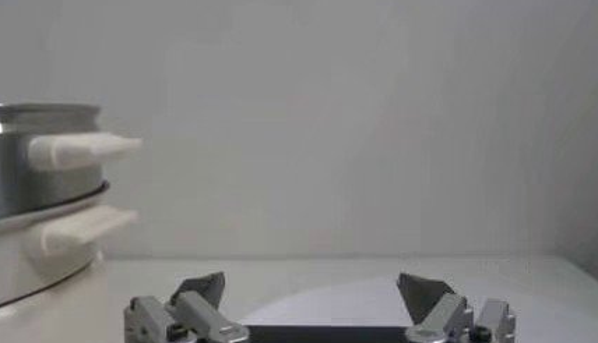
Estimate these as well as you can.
point (95, 124) depth from viewpoint: 0.38 metres.
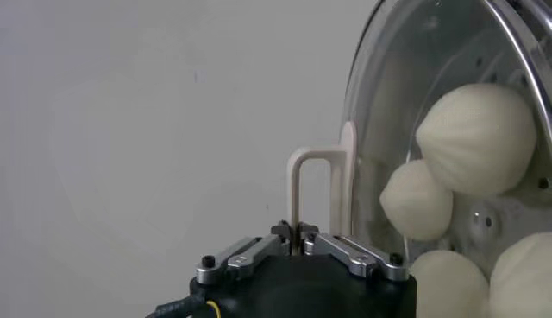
point (282, 134) depth from viewpoint: 0.51 metres.
